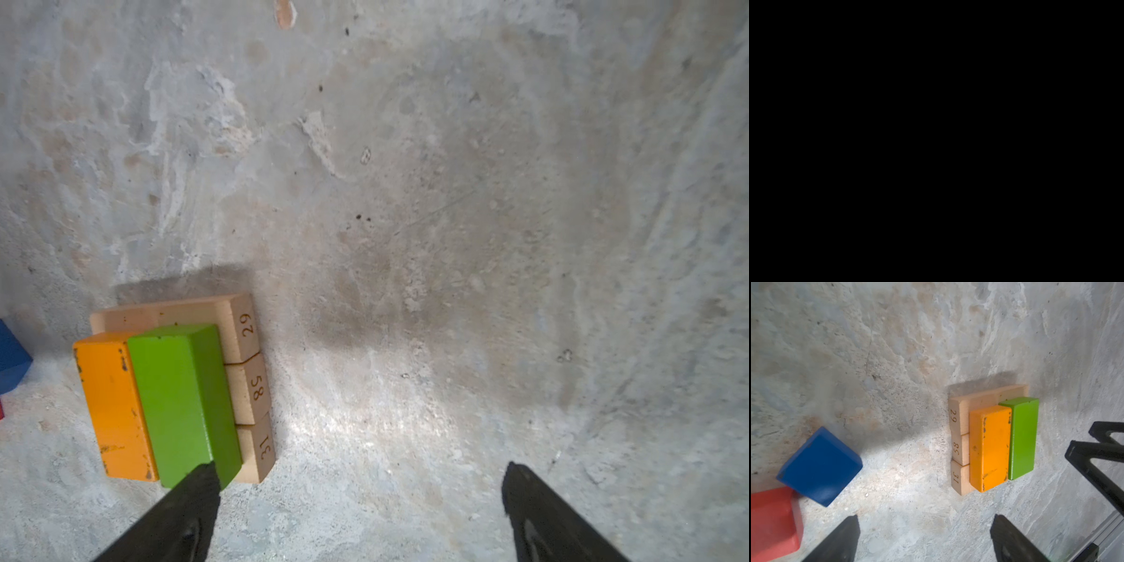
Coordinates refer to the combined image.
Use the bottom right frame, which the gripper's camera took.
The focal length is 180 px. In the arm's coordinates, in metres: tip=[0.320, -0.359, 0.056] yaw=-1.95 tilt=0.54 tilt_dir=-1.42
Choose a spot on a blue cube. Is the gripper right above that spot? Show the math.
Blue cube: pixel (819, 466)
Going straight down, the gripper lands at: (895, 483)
Offset right in the picture ≈ -0.046 m
Offset up in the picture ≈ 0.029 m
Picture right, in the arm's axes = (cos(yaw), sin(yaw)) = (cos(-1.95), sin(-1.95)) = (-0.370, -0.929)
Picture up, in the arm's axes = (-sin(yaw), cos(yaw)) = (0.929, -0.370)
Move = offset right * picture right + offset up * picture up = -0.046 * (-0.370, -0.929) + 0.029 * (0.929, -0.370) = (0.044, 0.032) m
New position = tip + move = (0.320, -0.359) + (0.044, 0.032) = (0.364, -0.327) m
Length of the move = sqrt(0.044^2 + 0.032^2) = 0.054 m
Lined up (within 0.02 m)? 0.054 >= 0.02, so no
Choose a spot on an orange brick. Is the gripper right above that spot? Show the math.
Orange brick: pixel (989, 447)
Going straight down, the gripper lands at: (895, 483)
Offset right in the picture ≈ 0.062 m
Offset up in the picture ≈ 0.026 m
Picture right, in the arm's axes = (cos(yaw), sin(yaw)) = (cos(-1.95), sin(-1.95)) = (-0.370, -0.929)
Picture up, in the arm's axes = (-sin(yaw), cos(yaw)) = (0.929, -0.370)
Move = offset right * picture right + offset up * picture up = 0.062 * (-0.370, -0.929) + 0.026 * (0.929, -0.370) = (0.001, -0.067) m
New position = tip + move = (0.320, -0.359) + (0.001, -0.067) = (0.321, -0.426) m
Length of the move = sqrt(0.001^2 + (-0.067)^2) = 0.067 m
Lined up (within 0.02 m)? 0.067 >= 0.02, so no
